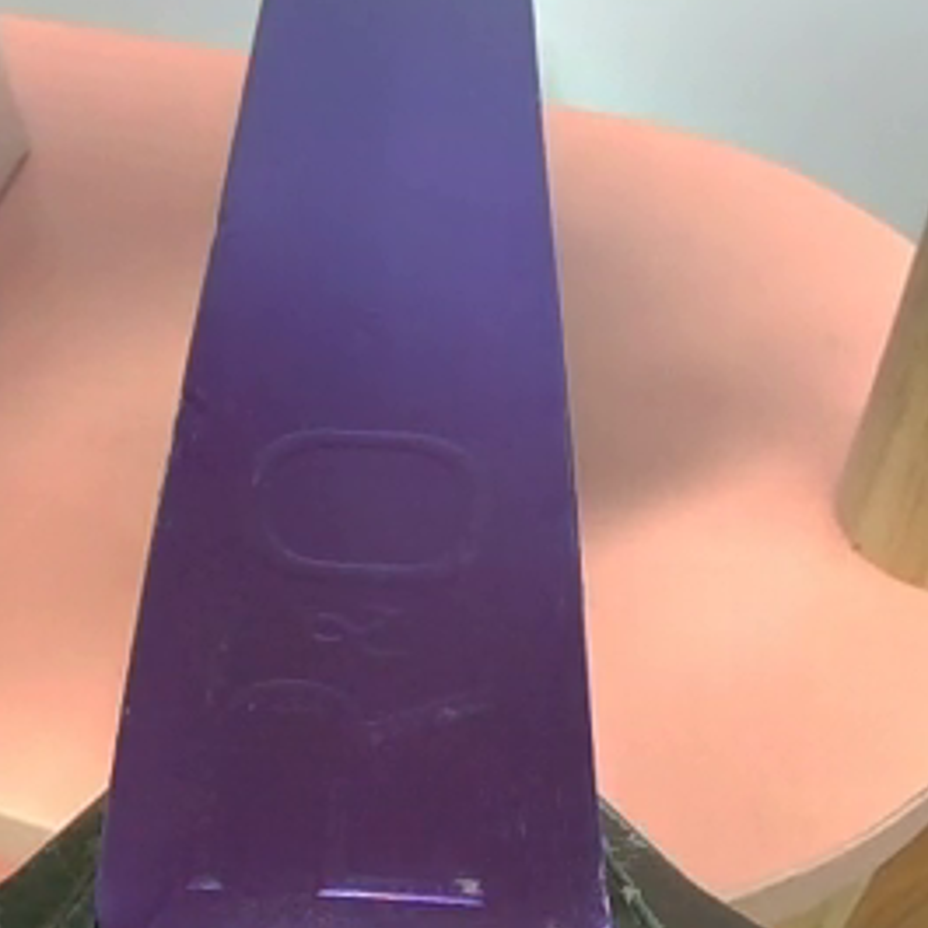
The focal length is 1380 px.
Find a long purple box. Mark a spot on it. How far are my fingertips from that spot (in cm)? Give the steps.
Where the fingertips would meet: pixel (354, 803), depth ≈ 14.9 cm
Long purple box: pixel (351, 859), depth ≈ 10.6 cm
Forward = object depth - fingertip depth = 10.6 - 14.9 = -4.3 cm
Right of the fingertips ≈ 0.0 cm
Down from the fingertips ≈ -0.1 cm
Distance = √(forward² + right² + down²) = √((-4.3)² + 0.0² + (-0.1)²) = 4.3 cm
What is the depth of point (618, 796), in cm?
17.3
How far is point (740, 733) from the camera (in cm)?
17.8
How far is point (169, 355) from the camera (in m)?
0.229
